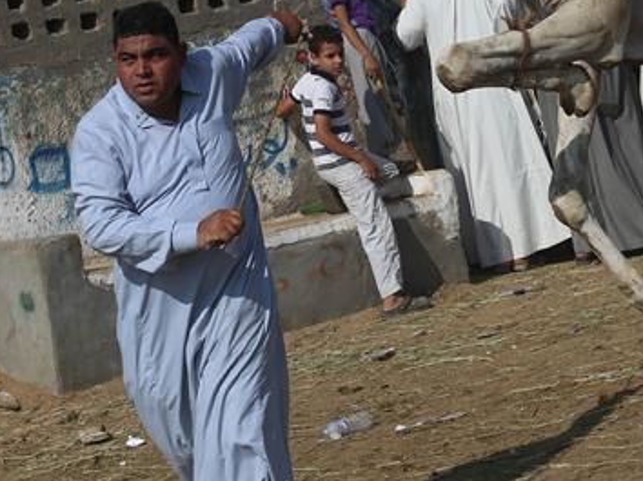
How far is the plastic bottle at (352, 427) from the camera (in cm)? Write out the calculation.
Endpoints: (323, 436), (373, 415)
Actual size ≈ 23.1 cm
Apparent size = √((373 − 323)² + (436 − 415)²) = 54 px
Focal length ≈ 1800 px
Depth = focal length × actual size / apparent size = 1800 × 23.1 / 54 = 770.0 cm
